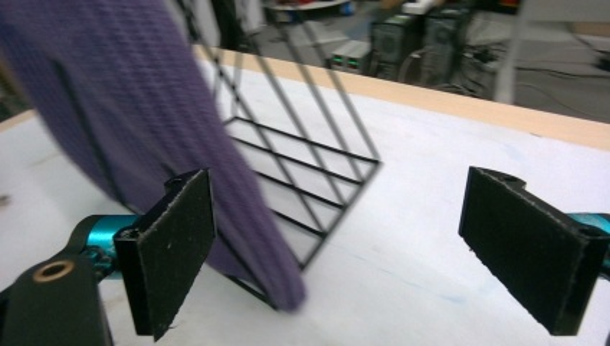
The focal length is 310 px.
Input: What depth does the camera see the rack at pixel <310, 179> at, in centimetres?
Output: The depth is 29.0 centimetres.
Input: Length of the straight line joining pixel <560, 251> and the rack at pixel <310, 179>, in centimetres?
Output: Somewhere around 23.0 centimetres.
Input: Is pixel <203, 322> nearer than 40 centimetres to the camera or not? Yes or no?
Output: yes
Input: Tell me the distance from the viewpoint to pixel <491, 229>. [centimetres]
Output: Its depth is about 9.0 centimetres.
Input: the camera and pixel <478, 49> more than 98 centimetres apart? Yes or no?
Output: yes
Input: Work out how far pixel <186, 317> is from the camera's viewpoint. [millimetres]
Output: I'd estimate 207 millimetres.
